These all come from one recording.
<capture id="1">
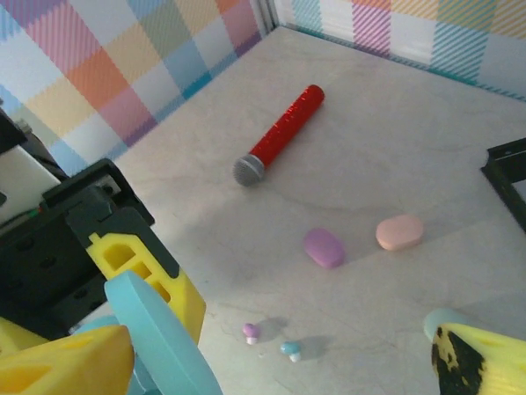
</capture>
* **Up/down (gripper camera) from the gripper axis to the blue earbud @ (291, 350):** Down
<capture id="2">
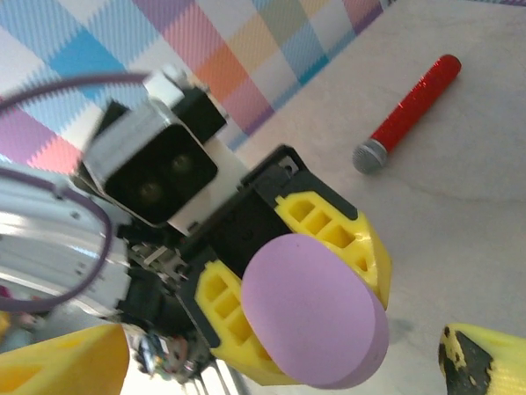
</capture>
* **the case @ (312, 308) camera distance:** 116 mm
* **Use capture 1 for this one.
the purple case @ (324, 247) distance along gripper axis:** 324 mm
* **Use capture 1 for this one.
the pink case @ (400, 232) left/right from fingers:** Right 155 mm
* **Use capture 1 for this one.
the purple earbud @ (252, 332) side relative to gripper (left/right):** Left
